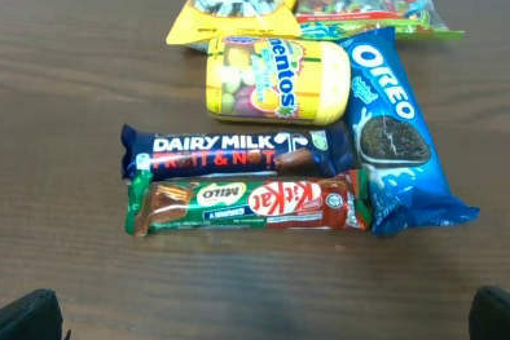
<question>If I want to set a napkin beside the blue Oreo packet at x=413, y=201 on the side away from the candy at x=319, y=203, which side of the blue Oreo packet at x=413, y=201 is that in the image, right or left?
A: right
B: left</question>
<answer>A: right</answer>
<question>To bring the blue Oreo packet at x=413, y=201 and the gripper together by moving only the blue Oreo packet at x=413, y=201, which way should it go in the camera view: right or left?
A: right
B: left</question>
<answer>B: left</answer>
